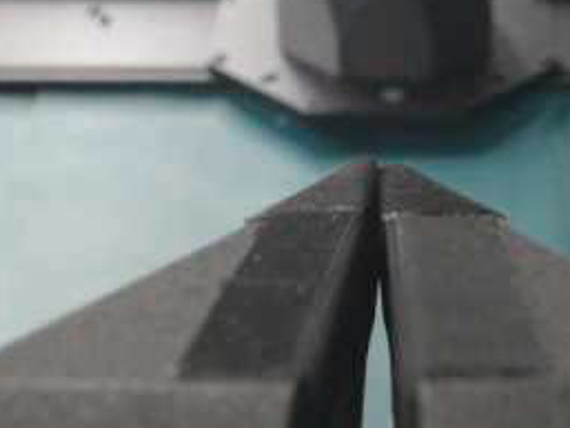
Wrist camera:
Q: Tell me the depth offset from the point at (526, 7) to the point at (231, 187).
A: approximately -0.122 m
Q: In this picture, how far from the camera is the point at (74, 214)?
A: approximately 0.706 m
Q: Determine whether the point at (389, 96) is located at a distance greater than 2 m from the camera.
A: nope
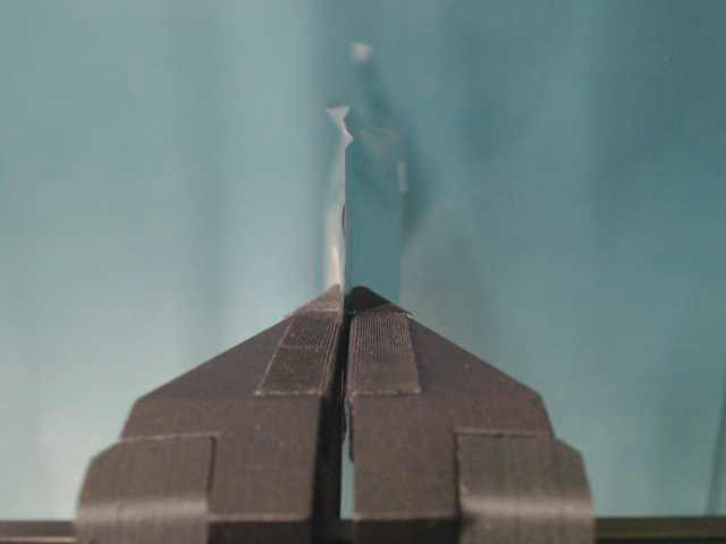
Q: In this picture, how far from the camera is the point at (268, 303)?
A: approximately 0.300 m
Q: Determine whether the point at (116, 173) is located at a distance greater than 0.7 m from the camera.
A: nope
